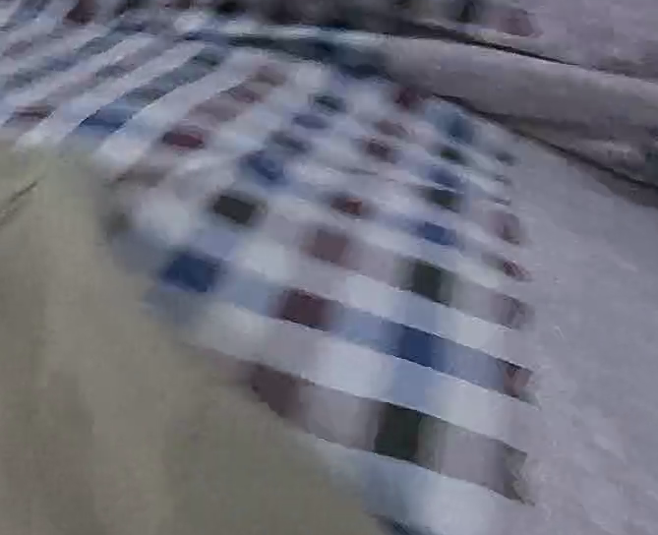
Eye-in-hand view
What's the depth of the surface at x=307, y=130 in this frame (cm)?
The surface at x=307, y=130 sits about 34.5 cm away.
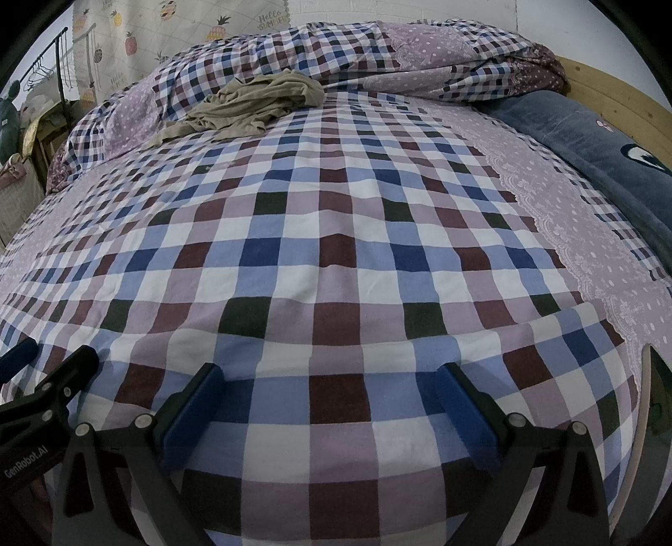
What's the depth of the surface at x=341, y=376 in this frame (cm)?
The surface at x=341, y=376 sits about 10.7 cm away.
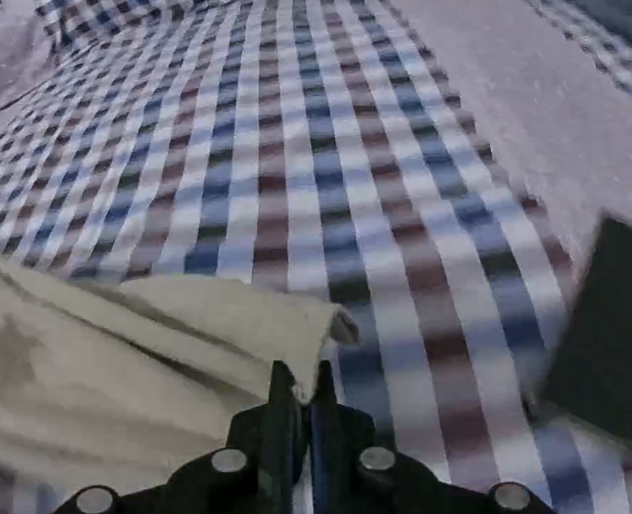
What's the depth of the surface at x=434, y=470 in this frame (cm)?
The surface at x=434, y=470 sits about 19.4 cm away.
